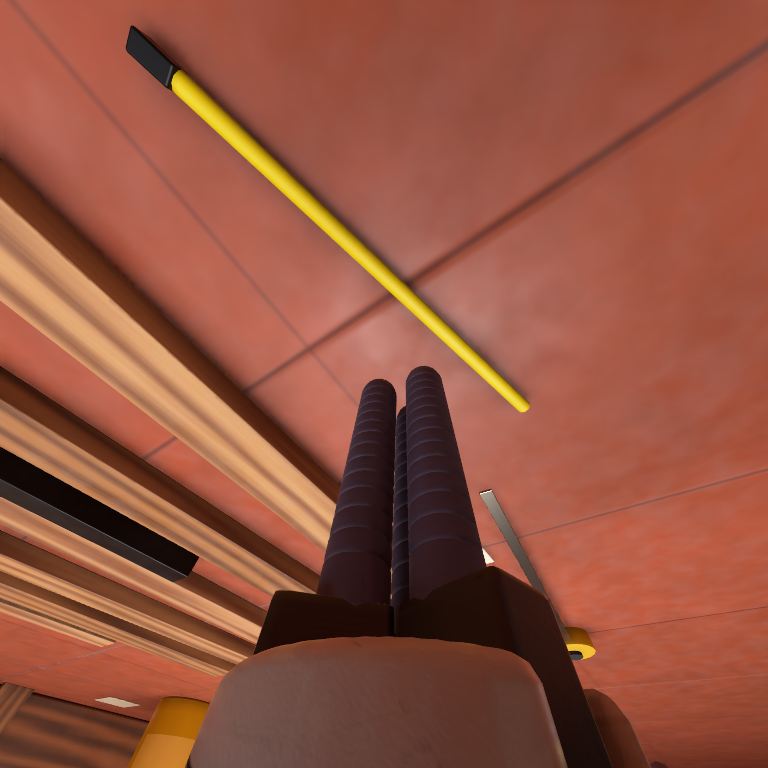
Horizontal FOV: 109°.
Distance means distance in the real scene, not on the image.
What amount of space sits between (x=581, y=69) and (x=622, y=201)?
0.10m

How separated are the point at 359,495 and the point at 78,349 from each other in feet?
1.29

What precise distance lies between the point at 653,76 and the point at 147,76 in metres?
0.37

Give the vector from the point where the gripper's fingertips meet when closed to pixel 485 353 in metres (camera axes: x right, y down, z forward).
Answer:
(0.104, -0.038, 0.172)

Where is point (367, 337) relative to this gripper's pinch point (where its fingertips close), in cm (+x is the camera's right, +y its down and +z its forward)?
(-2.9, -5.6, 16.9)

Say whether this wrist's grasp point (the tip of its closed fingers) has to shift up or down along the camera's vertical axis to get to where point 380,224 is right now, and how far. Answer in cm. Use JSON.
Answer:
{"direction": "up", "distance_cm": 14.9}

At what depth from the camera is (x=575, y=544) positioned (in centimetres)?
49.5

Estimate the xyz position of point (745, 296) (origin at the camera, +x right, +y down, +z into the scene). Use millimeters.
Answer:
(351, -85, 267)

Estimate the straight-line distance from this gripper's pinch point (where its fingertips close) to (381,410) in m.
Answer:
0.03

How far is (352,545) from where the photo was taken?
6.5 centimetres

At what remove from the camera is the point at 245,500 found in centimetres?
47.8

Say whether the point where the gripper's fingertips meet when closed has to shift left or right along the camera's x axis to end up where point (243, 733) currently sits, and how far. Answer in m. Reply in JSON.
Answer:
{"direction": "left", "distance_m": 0.026}

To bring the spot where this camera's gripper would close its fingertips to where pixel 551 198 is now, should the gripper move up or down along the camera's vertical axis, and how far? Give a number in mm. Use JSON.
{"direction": "up", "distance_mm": 162}

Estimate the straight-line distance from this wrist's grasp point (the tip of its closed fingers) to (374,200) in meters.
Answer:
0.20

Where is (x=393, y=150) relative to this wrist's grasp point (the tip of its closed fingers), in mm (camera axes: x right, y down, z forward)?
(-3, -194, 83)

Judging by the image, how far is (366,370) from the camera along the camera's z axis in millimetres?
331

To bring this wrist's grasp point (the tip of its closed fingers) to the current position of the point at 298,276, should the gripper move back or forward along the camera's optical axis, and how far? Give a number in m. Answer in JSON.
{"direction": "forward", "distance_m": 0.139}

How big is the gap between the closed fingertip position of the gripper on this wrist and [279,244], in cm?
21.6

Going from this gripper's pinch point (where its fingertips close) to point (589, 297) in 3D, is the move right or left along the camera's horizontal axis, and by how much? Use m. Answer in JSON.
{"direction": "right", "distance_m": 0.194}

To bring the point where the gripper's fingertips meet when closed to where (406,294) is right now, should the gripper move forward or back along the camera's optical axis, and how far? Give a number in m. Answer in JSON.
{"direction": "forward", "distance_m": 0.127}
